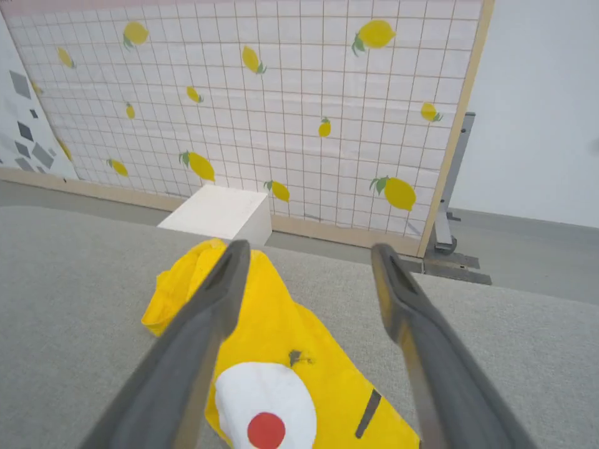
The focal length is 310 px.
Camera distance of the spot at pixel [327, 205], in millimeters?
862 mm
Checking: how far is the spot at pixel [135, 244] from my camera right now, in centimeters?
39.5 cm
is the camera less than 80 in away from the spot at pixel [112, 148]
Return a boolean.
true
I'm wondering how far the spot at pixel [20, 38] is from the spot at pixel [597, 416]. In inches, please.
54.7 in
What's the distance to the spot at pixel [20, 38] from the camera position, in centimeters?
84.6 cm
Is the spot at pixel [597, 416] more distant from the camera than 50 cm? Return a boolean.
false
